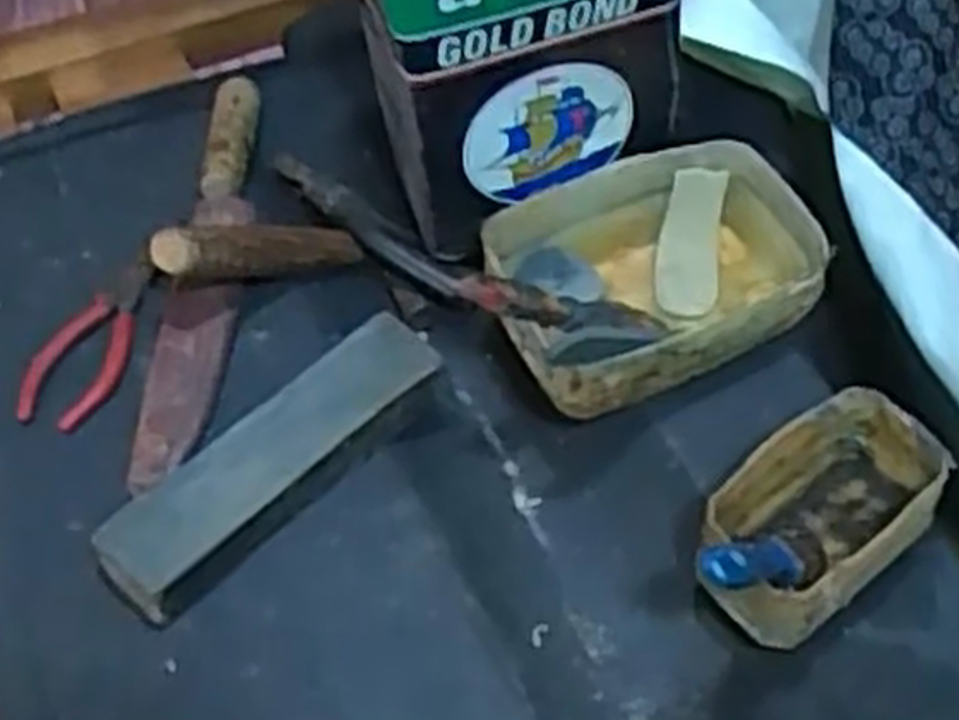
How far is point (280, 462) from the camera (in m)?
0.68
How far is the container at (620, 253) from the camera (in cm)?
76.6
